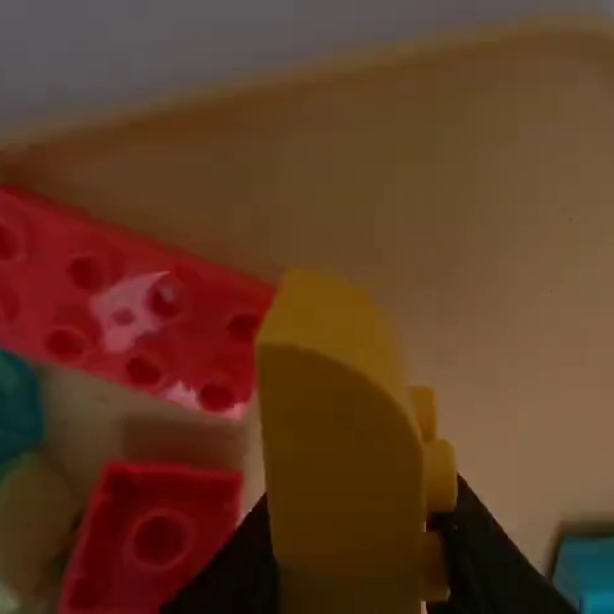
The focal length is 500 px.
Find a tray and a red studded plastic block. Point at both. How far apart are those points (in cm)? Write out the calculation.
Tray: pixel (491, 178), depth ≈ 11.8 cm
Red studded plastic block: pixel (56, 287), depth ≈ 10.1 cm
Difference in the image plane ≈ 9.7 cm
Depth difference = 11.8 - 10.1 = 1.7 cm
Distance = √(difference in the image plane² + depth difference²) = √(9.7² + 1.7²) = 9.8 cm
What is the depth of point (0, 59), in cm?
10.0
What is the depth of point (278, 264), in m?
0.118
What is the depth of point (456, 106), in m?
0.112
